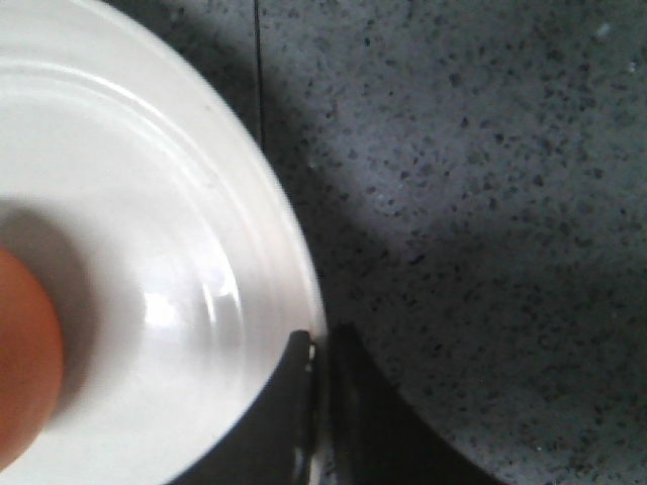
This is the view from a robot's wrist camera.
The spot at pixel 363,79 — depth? 13.7 cm
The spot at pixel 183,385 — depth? 14.6 cm
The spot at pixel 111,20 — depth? 12.1 cm
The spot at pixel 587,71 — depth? 12.8 cm
